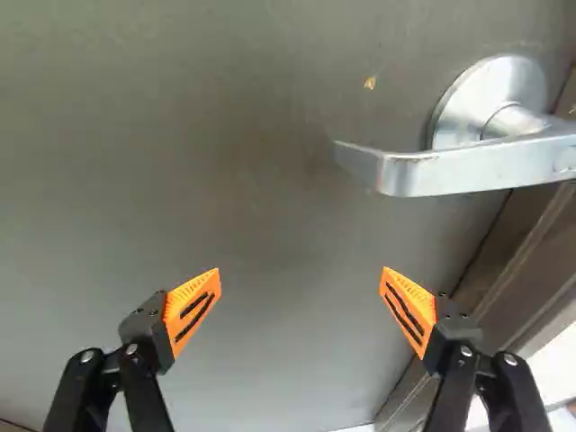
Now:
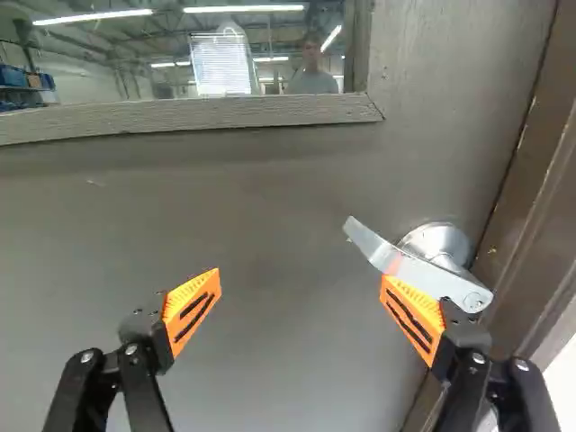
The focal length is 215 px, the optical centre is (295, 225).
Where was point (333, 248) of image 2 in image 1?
[331, 106]
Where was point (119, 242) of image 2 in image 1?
out of view
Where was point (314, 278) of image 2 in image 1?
[302, 165]
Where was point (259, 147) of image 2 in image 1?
out of view
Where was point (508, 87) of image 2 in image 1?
out of view
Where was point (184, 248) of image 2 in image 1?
[80, 109]
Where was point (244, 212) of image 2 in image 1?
[165, 23]
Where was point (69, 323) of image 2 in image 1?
out of view
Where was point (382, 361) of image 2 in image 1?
hidden
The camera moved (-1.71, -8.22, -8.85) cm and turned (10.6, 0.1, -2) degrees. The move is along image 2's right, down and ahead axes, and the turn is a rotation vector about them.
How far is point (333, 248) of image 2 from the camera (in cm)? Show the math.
Match in image 1: (331, 106)
Lens distortion: small
Corrected for the turn = (331, 106) rotated by (-10.6, -0.1, 2) degrees = (331, 155)
Disparity in y = 155 - 248 = -93 px
Pixels from centre = 155 - 225 = -70 px
Depth = (focal length * move down - pixels from centre * move ahead) / disparity = (215 * (-8.22) - (-70) * (-8.85)) / (-93) = (-1767.3 - 619.5) / (-93) = -2386.8 / (-93) = 25.7 cm
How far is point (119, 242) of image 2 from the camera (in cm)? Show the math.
Match in image 1: out of view, so can't triangulate
Estimated depth: about 23.5 cm
